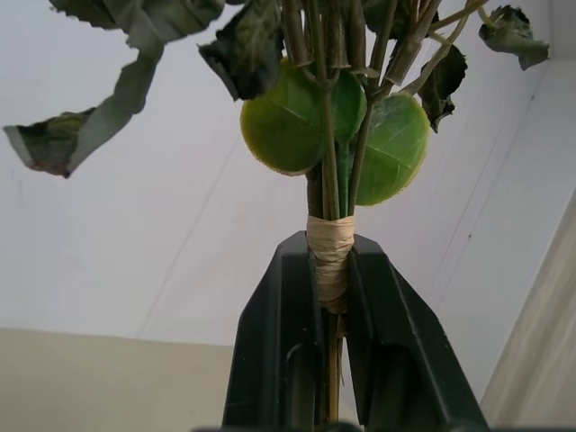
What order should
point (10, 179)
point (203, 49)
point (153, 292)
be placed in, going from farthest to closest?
point (153, 292), point (10, 179), point (203, 49)

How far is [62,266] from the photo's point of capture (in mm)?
485

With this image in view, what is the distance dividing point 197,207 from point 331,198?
55.0 centimetres

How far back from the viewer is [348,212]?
0.284 ft

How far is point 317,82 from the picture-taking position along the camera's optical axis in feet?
0.264

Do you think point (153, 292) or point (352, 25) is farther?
point (153, 292)

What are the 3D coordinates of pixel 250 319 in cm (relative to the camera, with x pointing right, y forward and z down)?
(-0.7, 6.6, 1.9)

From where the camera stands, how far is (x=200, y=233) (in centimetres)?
62.7

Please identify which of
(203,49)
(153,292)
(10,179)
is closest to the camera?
(203,49)

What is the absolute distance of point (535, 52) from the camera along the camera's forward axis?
0.343 ft

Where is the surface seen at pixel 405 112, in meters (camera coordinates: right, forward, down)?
(0.030, 0.090, -0.027)

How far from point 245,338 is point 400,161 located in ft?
0.186

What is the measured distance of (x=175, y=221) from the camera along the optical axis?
1.926ft

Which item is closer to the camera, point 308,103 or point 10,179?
point 308,103

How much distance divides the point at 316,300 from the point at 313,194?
2.9 cm

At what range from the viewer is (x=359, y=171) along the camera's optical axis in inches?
3.37

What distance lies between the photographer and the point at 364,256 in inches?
3.27

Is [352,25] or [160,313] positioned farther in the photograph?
[160,313]

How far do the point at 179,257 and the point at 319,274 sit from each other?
0.566 meters

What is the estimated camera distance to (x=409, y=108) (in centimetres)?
9.0

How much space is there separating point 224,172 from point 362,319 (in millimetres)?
579

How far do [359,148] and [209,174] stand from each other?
1.785ft

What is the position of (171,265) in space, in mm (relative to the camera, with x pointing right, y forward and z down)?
(-201, 606, 80)
